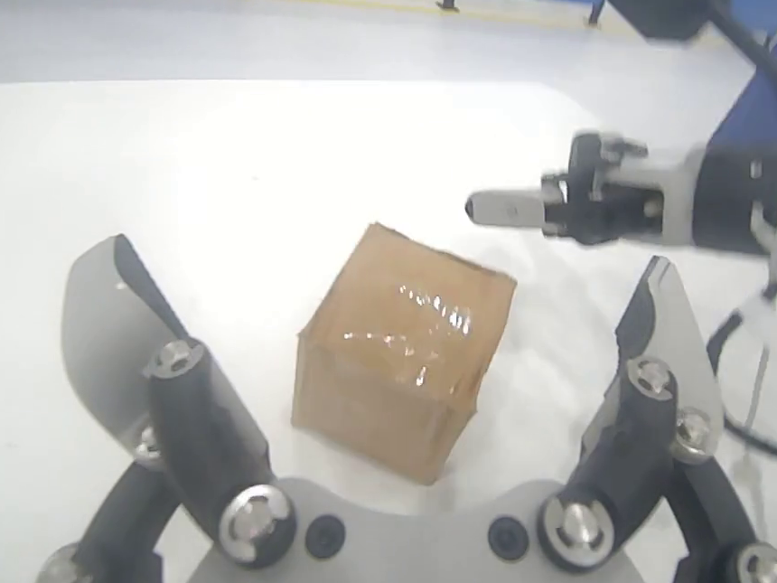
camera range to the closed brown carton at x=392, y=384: 16.6 centimetres
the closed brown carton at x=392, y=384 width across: 7.2 centimetres
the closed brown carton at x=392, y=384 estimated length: 10.7 centimetres
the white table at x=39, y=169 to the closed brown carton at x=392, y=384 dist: 34.0 centimetres
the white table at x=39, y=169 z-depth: 32.0 centimetres
